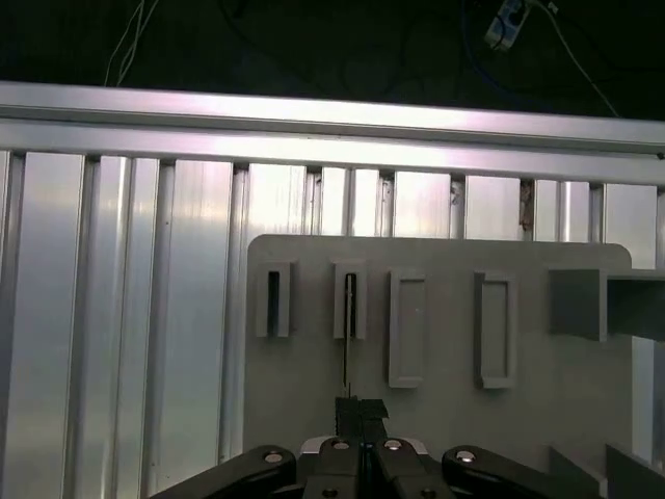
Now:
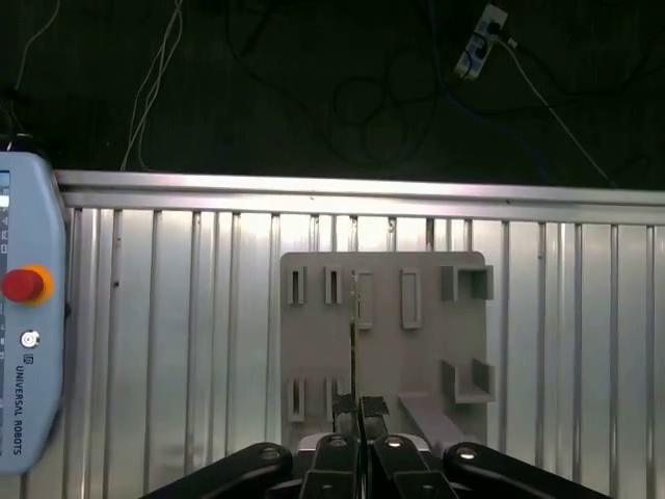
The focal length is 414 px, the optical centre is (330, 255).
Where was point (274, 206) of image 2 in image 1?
[240, 148]
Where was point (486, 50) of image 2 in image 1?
[523, 15]
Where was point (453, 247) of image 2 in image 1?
[568, 234]
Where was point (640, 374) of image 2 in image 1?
out of view
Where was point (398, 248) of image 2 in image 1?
[468, 233]
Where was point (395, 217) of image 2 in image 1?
[463, 176]
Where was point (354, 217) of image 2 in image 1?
[388, 174]
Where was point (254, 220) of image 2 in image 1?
[201, 175]
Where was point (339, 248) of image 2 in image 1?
[358, 230]
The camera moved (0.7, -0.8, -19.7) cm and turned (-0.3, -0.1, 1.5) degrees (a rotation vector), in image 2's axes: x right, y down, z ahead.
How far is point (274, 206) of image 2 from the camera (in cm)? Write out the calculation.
In image 1: (240, 148)
Lens distortion: small
Corrected for the turn = (240, 148) rotated by (0.3, 0.1, -1.5) degrees = (238, 148)
Disparity in y = 148 − 206 = -58 px
Pixels from centre = 148 − 255 = -107 px
Depth = (focal length × move down − pixels from centre × move ahead) ÷ disparity = (414 × (-0.8) − (-107) × (-19.7)) ÷ (-58) = (-331.2 − 2107.9) ÷ (-58) = -2439.1 ÷ (-58) = 42.1 cm
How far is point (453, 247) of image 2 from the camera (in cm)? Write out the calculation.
In image 1: (568, 234)
Lens distortion: small
Corrected for the turn = (568, 234) rotated by (0.3, 0.1, -1.5) degrees = (568, 226)
Disparity in x = 568 − 453 = 115 px
Pixels from centre = 568 − 330 = 238 px
Depth = (focal length × move right − pixels from centre × move ahead) ÷ disparity = (414 × 0.7 − 238 × (-19.7)) ÷ 115 = (289.8 − (-4688.6)) ÷ 115 = 4978.4 ÷ 115 = 43.3 cm
